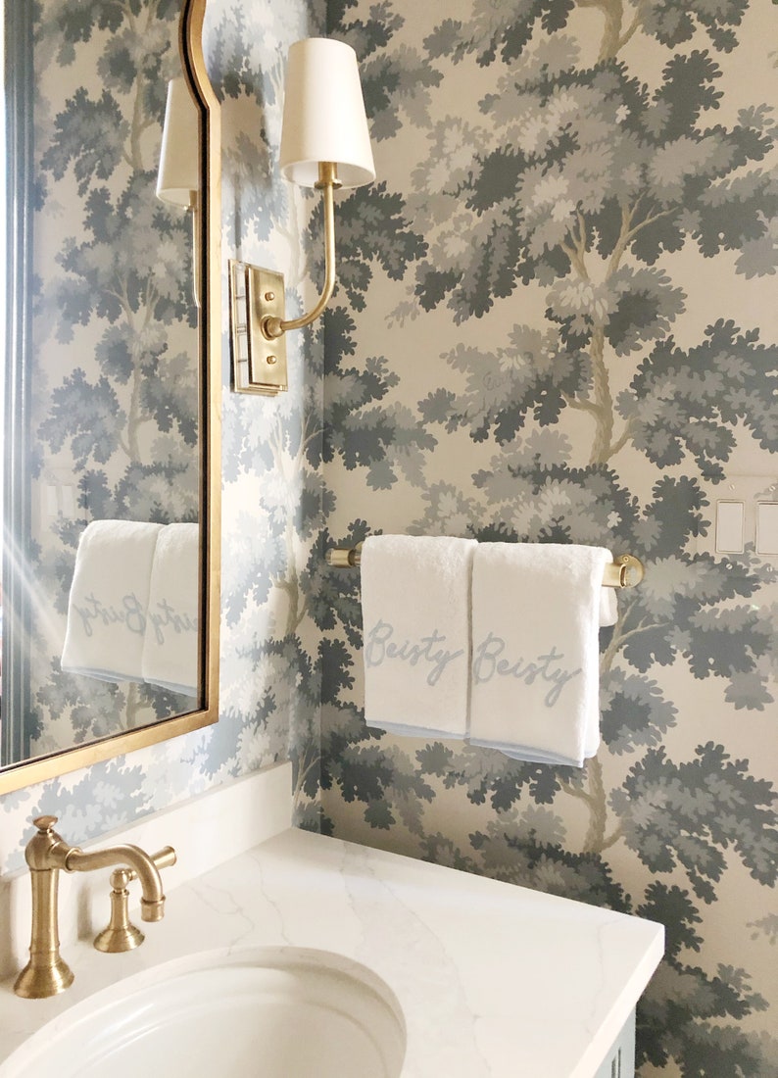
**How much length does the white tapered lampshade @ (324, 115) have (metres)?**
around 0.19 m

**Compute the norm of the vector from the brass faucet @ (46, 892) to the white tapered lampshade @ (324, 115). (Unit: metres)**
around 0.96 m

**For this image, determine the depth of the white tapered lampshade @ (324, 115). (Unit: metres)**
around 1.64 m

